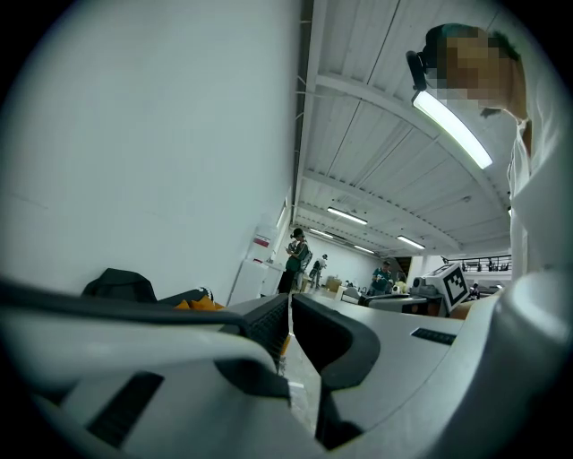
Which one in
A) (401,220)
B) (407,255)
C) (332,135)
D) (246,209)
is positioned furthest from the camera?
(407,255)

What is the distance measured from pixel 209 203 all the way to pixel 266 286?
203.6 cm

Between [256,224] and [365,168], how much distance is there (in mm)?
2045

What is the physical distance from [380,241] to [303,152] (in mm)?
4362

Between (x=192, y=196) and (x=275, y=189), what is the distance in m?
1.414

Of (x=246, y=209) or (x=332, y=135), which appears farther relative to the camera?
(x=332, y=135)

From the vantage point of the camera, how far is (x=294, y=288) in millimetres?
2847

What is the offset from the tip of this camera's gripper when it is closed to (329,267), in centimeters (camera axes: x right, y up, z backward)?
(152.1, -139.8, -466.6)

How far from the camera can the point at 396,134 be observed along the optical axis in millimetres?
1214

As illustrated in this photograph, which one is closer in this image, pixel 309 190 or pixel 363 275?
pixel 309 190

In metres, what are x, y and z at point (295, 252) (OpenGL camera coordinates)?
(0.159, -0.464, -2.584)

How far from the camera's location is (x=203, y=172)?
1.732 feet

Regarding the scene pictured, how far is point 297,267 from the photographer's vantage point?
2.539 meters

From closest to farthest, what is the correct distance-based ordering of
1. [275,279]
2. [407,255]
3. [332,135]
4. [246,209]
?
1. [246,209]
2. [332,135]
3. [275,279]
4. [407,255]

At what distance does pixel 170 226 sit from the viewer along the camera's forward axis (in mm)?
443

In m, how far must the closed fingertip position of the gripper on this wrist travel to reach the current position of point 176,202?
0.577

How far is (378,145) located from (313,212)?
10.185 feet

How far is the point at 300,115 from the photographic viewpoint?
4.551 ft

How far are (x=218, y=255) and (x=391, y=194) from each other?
310.5 cm

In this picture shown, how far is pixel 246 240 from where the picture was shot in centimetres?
140.6

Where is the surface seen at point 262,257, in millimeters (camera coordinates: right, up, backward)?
(-281, -331, -1489)

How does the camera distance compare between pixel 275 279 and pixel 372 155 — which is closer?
pixel 372 155

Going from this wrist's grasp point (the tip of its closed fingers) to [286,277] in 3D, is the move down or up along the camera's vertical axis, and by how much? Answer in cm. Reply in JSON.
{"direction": "down", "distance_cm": 91.9}

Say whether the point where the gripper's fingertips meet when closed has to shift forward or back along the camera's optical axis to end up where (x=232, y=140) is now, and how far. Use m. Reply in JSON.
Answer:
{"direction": "forward", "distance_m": 0.512}

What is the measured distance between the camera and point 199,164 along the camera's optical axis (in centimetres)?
48.4

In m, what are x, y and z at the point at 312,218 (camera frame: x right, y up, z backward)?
(0.930, 0.376, -4.917)

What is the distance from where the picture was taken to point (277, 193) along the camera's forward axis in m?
2.082
